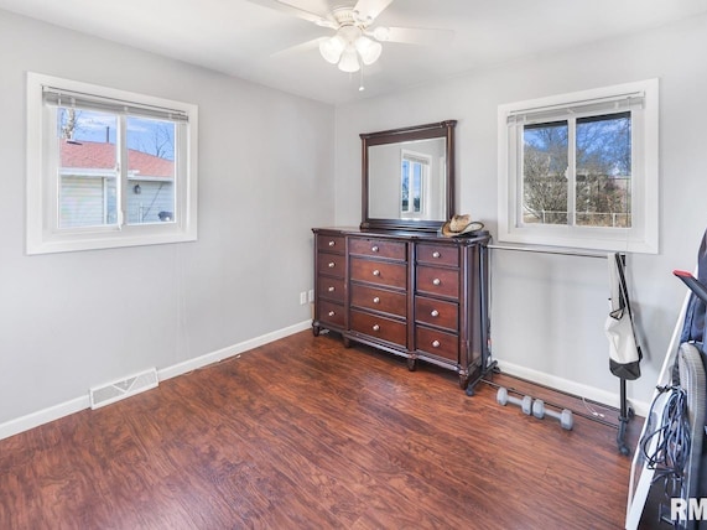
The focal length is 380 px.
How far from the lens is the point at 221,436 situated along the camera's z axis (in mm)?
2280

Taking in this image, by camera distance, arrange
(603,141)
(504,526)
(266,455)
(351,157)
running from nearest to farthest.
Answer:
1. (504,526)
2. (266,455)
3. (603,141)
4. (351,157)

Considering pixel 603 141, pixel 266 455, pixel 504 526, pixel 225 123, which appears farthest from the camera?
pixel 225 123

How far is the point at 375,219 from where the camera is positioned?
379cm

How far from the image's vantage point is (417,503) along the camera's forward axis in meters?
1.72

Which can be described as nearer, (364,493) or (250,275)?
(364,493)

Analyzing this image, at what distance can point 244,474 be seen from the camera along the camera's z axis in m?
1.95

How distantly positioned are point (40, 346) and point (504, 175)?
134 inches

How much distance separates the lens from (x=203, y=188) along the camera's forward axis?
10.4ft

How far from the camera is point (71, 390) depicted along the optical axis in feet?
8.44

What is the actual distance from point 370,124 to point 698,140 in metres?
2.60

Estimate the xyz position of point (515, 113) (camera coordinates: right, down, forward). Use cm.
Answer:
(124, -115, 281)

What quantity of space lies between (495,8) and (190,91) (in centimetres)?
230

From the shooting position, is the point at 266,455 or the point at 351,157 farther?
the point at 351,157

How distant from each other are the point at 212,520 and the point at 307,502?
1.36 feet

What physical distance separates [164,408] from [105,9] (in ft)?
8.10

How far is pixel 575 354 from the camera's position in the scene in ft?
8.69

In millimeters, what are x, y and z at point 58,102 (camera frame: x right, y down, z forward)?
(-1814, -1006, 2407)

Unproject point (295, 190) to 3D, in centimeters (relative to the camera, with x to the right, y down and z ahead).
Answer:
(-59, -77, 389)

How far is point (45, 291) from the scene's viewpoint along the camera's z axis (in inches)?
96.5

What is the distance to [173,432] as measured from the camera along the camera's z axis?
91.7 inches

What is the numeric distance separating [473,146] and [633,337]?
180 cm

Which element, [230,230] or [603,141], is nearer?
[603,141]
